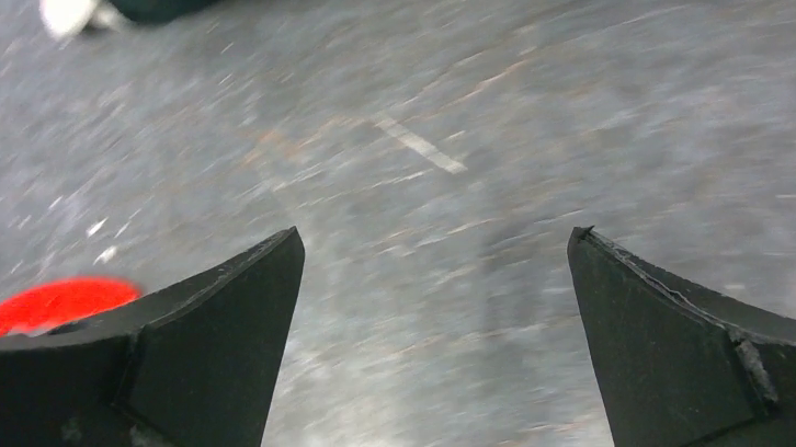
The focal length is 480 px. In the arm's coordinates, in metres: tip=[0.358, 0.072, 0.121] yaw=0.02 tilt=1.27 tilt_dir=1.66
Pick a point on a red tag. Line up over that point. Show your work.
Red tag: pixel (56, 304)
Where the gripper would land: (483, 292)
Gap right in the image ≈ -0.277 m
Gap up in the image ≈ 0.001 m
Image right, in the arm's axes = (cos(yaw), sin(yaw)) = (cos(0.02), sin(0.02)) = (1.000, 0.020)
Image up, in the arm's axes = (-sin(yaw), cos(yaw)) = (-0.020, 1.000)
Move = gap right × image right + gap up × image up = -0.277 × (1.000, 0.020) + 0.001 × (-0.020, 1.000) = (-0.277, -0.005) m
Target = tip + move = (0.358, 0.072) + (-0.277, -0.005) = (0.081, 0.067) m
Distance to move = √((-0.277)² + (-0.005)²) = 0.277 m
Lined up already (within 0.02 m)? 0.277 ≥ 0.02, so no
